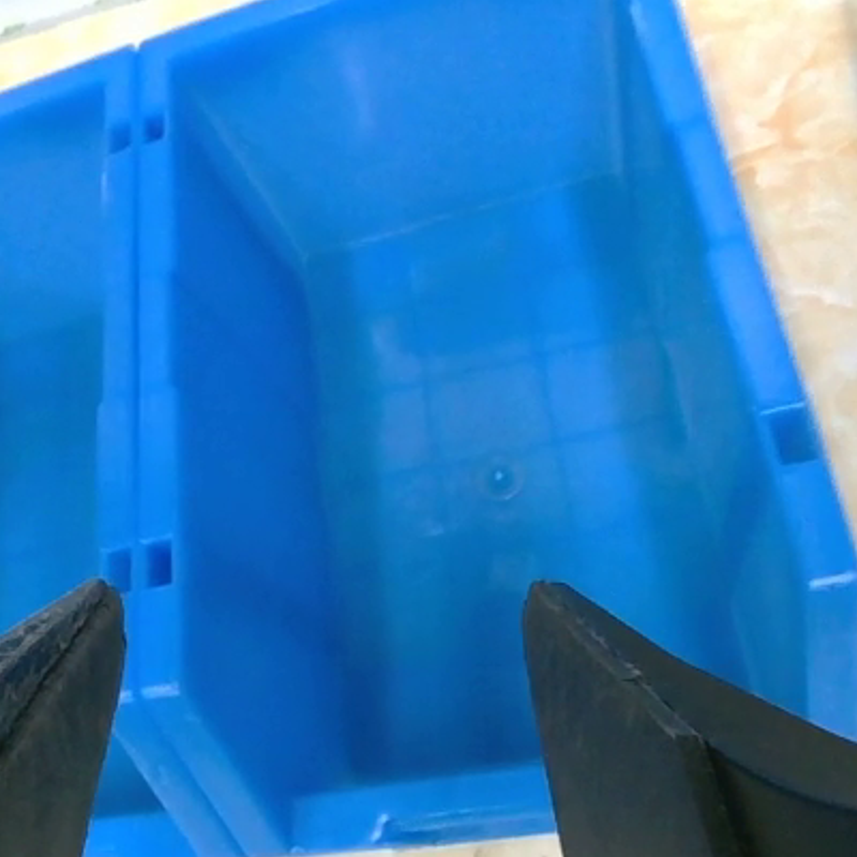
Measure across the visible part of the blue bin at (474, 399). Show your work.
Physical size ≈ 15.0 cm
Edges: (141, 491), (771, 302)
Size in pixels = √((771 - 141)² + (491 - 302)²) = 658 px
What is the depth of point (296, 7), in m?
0.27
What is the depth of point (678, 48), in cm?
22.5
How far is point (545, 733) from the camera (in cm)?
13.6
